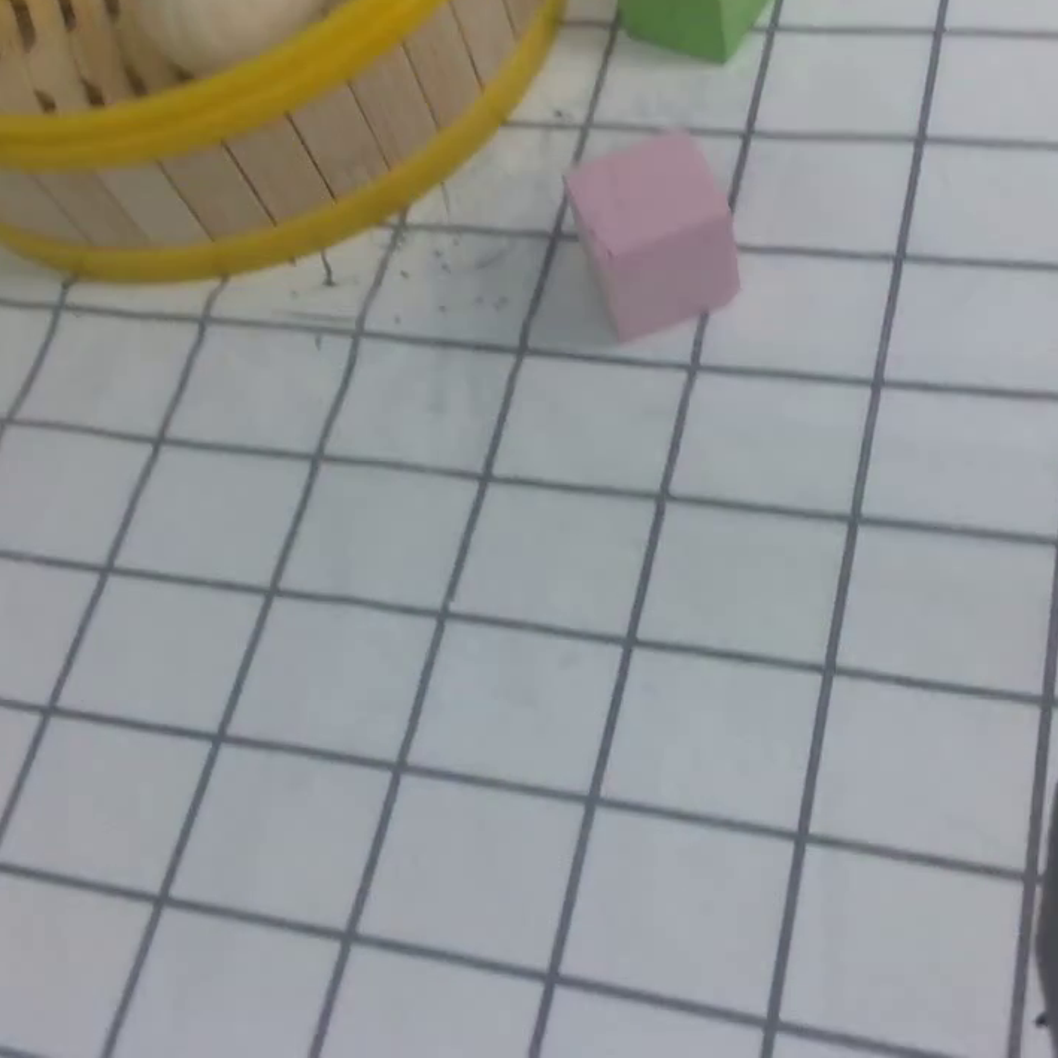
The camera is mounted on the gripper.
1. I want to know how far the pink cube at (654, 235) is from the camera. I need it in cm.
33.3 centimetres
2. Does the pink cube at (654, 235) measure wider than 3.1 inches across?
Nope
